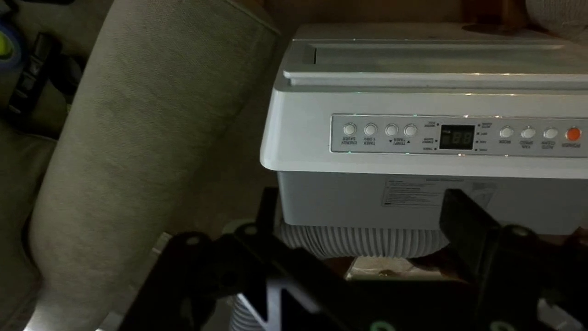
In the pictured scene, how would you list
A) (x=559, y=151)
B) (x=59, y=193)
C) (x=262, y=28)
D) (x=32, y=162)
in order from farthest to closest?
(x=32, y=162)
(x=59, y=193)
(x=262, y=28)
(x=559, y=151)

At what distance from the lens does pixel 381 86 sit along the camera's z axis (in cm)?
41.1

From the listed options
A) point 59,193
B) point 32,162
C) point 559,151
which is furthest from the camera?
point 32,162

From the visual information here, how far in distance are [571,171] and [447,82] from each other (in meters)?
0.18

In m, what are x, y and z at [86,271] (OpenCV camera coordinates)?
(-0.435, 0.218, 0.704)

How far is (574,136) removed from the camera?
394 millimetres

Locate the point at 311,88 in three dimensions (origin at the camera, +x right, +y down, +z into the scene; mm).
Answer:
(20, -96, 414)

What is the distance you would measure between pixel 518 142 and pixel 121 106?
0.58m

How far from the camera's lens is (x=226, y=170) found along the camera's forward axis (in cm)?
139.2

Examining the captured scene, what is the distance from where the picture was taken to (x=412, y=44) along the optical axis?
0.51 meters

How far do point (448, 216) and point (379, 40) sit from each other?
17.52 inches

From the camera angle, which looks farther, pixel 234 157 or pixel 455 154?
pixel 234 157

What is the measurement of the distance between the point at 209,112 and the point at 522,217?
502 mm

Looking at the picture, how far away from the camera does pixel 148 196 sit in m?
0.64

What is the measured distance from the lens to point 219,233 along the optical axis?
1.53m

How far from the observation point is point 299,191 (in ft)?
1.52

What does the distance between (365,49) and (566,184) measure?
0.32 m

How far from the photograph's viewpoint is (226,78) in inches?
21.50

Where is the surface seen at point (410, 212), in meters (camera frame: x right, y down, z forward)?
(0.167, 0.066, 0.488)

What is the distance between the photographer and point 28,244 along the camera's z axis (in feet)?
2.37

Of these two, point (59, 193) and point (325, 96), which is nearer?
point (325, 96)

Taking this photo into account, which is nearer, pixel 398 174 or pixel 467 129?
pixel 467 129

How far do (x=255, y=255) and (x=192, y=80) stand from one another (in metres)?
0.48
